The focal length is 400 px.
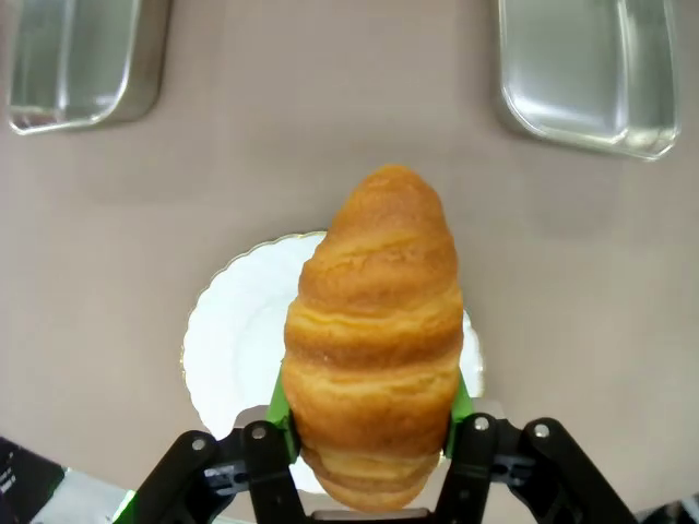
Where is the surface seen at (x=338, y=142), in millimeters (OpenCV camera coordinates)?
(-8, -82, 246)

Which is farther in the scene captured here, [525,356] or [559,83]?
[525,356]

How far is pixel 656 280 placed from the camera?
250 mm

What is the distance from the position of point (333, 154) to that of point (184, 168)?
0.11 meters

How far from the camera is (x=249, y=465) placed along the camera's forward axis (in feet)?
0.29

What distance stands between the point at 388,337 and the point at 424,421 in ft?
0.09

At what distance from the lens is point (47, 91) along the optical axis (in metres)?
0.23

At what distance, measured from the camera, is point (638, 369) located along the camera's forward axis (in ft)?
0.89

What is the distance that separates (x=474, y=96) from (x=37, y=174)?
0.36 m

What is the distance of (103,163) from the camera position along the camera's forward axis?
260 millimetres

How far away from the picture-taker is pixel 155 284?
0.28m

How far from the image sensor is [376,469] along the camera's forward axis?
0.11 meters

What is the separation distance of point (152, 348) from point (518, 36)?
1.198 feet

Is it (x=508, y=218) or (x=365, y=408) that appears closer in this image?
(x=365, y=408)

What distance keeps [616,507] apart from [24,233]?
1.440ft

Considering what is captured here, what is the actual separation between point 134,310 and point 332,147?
0.670ft

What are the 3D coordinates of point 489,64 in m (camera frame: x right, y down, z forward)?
(0.092, -0.135, 0.224)

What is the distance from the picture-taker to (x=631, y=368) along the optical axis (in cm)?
27.0

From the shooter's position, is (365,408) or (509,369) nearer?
(365,408)

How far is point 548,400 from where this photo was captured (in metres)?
0.28

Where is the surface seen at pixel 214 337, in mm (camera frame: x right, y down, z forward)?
(-100, 50, 277)

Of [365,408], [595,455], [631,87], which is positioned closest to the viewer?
[365,408]

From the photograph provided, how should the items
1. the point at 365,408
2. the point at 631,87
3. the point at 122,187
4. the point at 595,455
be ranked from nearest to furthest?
the point at 365,408, the point at 631,87, the point at 122,187, the point at 595,455
